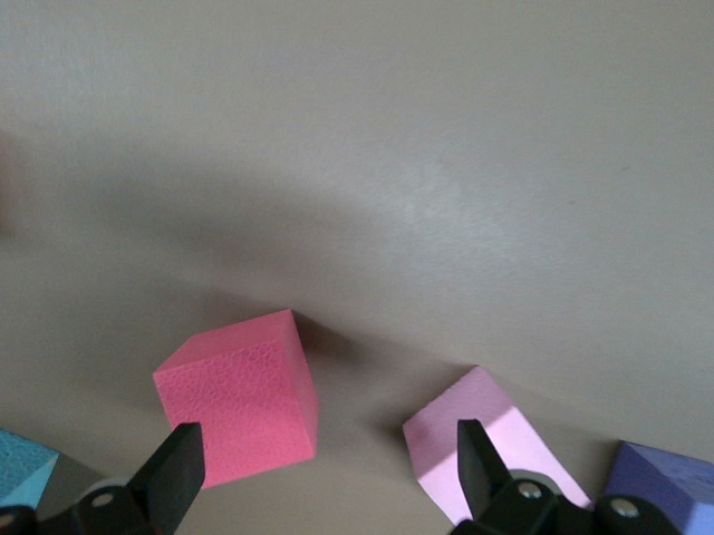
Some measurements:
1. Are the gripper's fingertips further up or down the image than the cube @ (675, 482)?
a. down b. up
b. up
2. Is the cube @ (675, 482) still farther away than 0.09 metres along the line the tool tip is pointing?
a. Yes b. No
b. No
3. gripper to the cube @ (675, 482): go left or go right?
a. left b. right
b. right
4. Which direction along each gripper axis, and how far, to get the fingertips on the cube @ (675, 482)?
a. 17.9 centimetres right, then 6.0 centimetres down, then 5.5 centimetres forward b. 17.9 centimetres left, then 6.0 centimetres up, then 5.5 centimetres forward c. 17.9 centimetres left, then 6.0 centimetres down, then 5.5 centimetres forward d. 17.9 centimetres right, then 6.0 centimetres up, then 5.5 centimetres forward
a. 17.9 centimetres right, then 6.0 centimetres down, then 5.5 centimetres forward
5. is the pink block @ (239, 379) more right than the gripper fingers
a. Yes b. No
b. No
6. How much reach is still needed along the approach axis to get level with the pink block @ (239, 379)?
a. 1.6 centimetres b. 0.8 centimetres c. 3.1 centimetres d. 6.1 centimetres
c. 3.1 centimetres
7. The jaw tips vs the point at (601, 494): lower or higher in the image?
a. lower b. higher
b. higher
